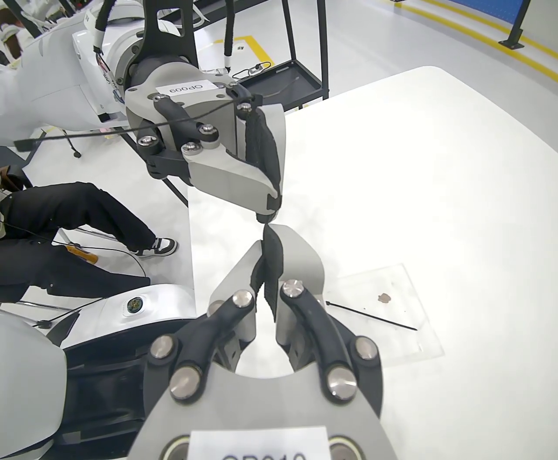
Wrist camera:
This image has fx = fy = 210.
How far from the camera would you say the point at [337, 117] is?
16.0 in
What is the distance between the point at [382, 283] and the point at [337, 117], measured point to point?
12.6 in
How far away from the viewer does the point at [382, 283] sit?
10.1 in
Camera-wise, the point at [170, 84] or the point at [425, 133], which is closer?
the point at [170, 84]
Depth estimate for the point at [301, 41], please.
63.9 in
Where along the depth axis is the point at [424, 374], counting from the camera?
8.0 in
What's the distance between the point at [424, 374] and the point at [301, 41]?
85.2 in
